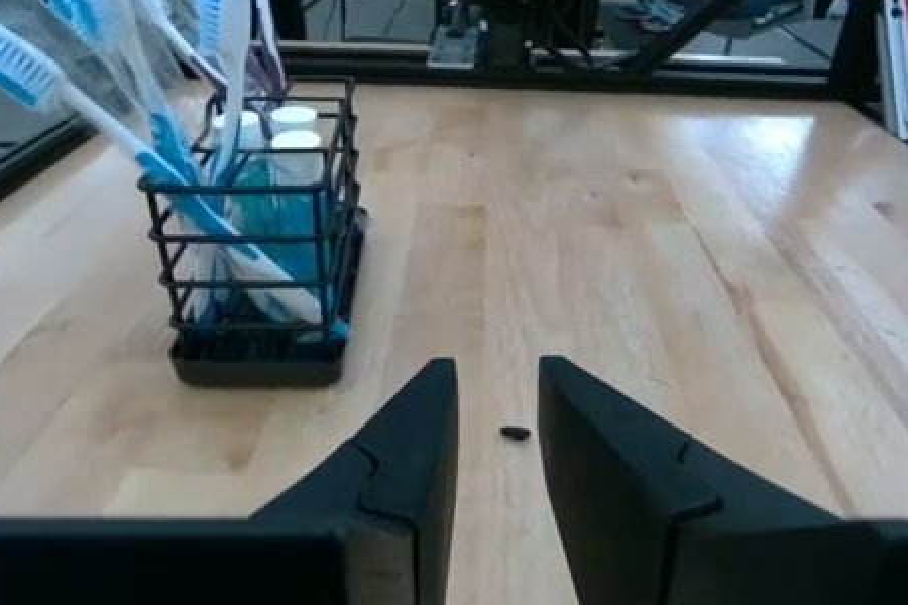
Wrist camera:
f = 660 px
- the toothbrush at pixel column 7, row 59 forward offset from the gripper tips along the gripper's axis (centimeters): 13.4
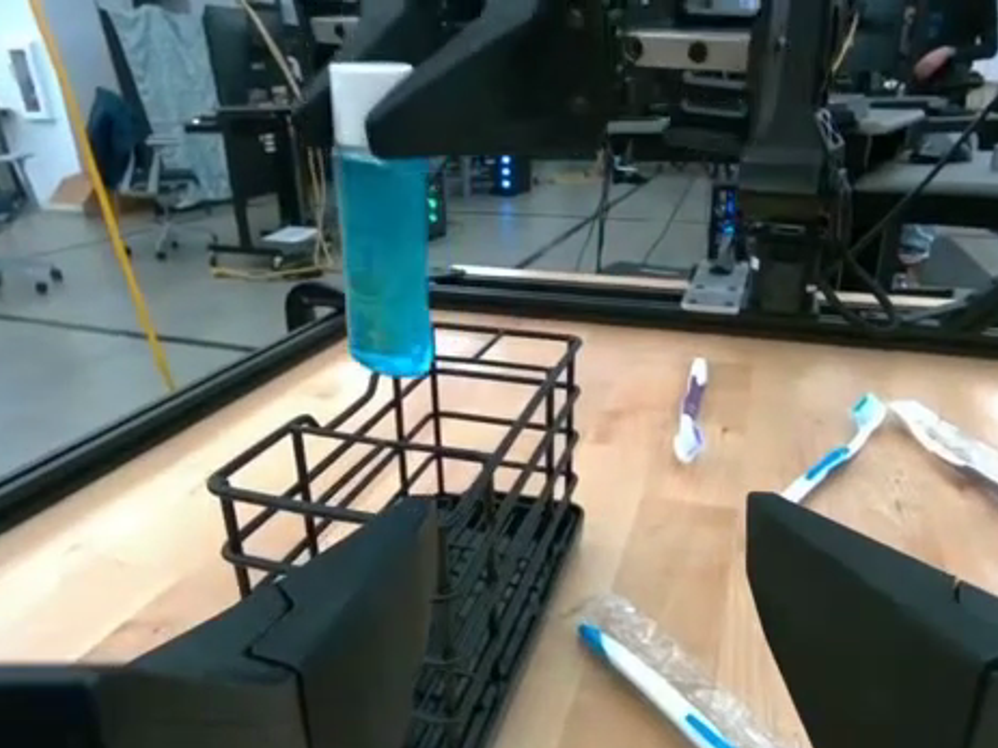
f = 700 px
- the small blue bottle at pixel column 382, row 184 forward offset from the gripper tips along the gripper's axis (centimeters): 10.7
